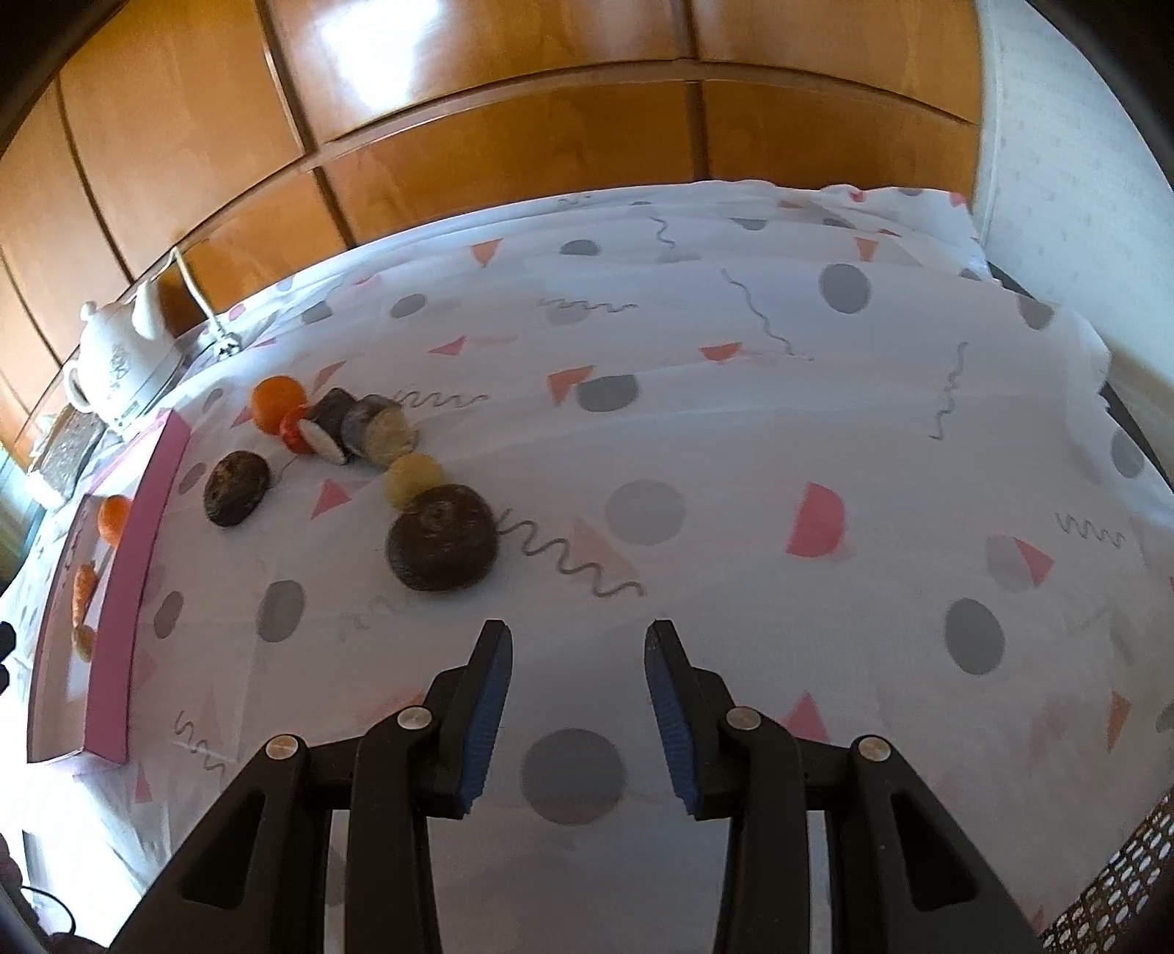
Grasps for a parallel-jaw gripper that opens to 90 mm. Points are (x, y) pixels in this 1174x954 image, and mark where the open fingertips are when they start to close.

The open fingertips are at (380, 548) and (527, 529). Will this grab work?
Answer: Yes

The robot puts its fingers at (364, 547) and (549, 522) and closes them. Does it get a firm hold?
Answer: Yes

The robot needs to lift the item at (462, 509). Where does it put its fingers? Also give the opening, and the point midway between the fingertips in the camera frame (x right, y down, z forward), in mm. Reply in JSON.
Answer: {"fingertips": [[380, 596], [515, 498]], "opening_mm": 66, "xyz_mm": [-50, 14, 170]}

